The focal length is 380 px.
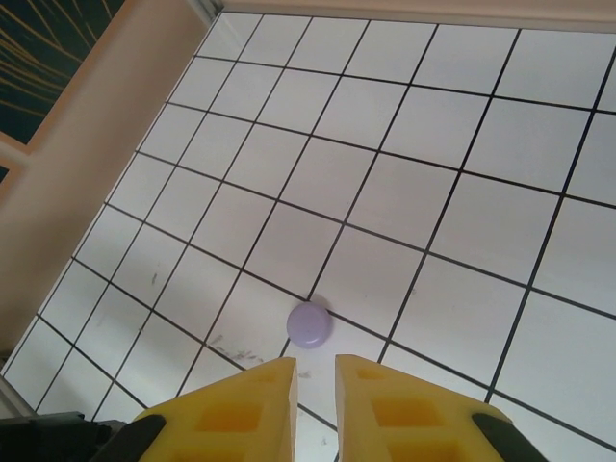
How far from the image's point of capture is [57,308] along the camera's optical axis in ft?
1.893

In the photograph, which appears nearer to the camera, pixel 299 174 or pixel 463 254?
pixel 463 254

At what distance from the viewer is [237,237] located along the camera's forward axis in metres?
0.498

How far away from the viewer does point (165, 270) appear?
0.523 meters

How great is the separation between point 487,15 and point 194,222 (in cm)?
46.9

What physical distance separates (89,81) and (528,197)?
2.134 ft

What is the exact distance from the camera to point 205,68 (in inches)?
25.47

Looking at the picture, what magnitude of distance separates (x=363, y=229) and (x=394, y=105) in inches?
6.66

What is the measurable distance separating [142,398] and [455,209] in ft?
1.420

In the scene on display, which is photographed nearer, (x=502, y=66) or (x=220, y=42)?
(x=502, y=66)

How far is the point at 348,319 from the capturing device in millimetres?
406

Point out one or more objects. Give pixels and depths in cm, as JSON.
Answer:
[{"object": "tiled table", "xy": [463, 145], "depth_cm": 42.6}]

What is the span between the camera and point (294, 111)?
53.8cm

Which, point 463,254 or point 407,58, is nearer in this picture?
point 463,254

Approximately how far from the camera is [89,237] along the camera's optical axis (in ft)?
1.987

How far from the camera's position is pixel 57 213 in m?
0.621

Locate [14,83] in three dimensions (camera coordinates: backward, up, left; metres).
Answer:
(-0.529, 0.213, 0.411)

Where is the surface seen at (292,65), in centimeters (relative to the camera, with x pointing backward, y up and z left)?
(-57.2, 25.5, 2.4)
